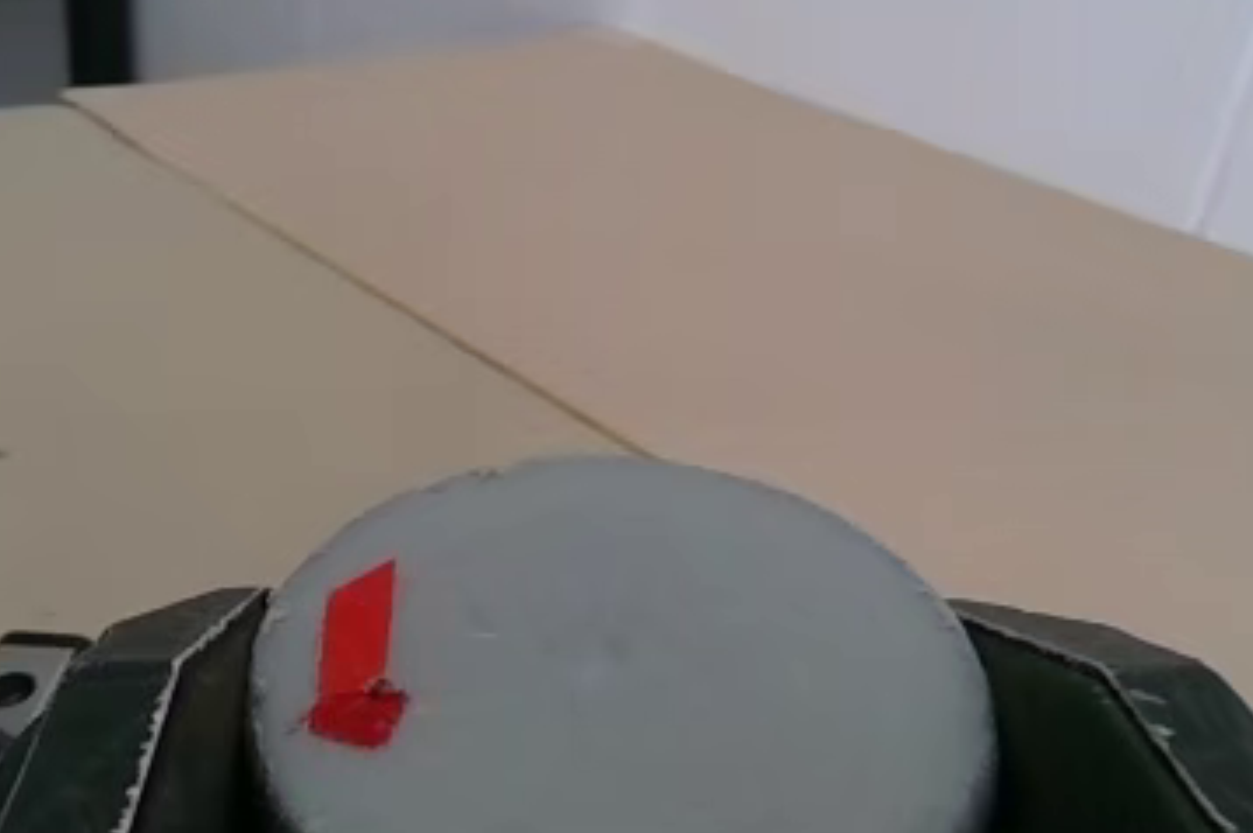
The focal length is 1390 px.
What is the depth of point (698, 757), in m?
0.080
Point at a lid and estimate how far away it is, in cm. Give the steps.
Location: (621, 705)
Endpoints: (260, 763), (992, 763)
Apparent size = 992 − 260 = 732 px
True size ≈ 4.3 cm
Depth = focal length × true size ÷ apparent size = 1390 × 4.3 ÷ 732 = 8.2 cm
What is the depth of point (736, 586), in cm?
9.2
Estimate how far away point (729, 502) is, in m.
0.099
